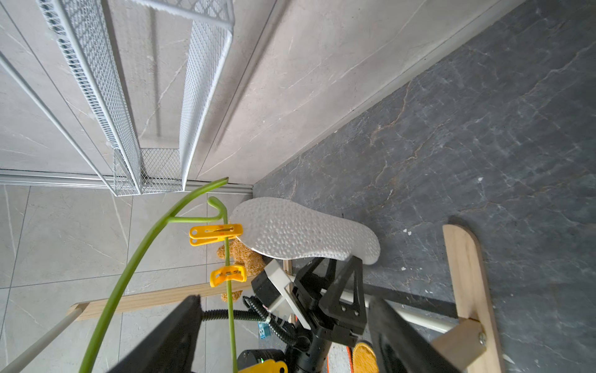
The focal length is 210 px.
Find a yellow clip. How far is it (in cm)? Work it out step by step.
Location: (209, 233)
Endpoints: (189, 237), (242, 227)
Size in pixels = sqrt((242 - 189)^2 + (237 - 227)^2) = 54 px
True size: about 4.5 cm
Distance = focal length * true size / size in pixels = 210 * 4.5 / 54 = 17.5 cm
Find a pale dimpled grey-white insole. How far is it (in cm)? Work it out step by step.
Location: (288, 231)
Endpoints: (299, 257), (311, 209)
Size in pixels = sqrt((311 - 299)^2 + (257 - 209)^2) = 49 px
True size: about 5.7 cm
Distance = focal length * true size / size in pixels = 210 * 5.7 / 49 = 24.4 cm
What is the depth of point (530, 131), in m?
0.210
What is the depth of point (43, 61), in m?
0.278
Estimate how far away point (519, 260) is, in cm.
21.3
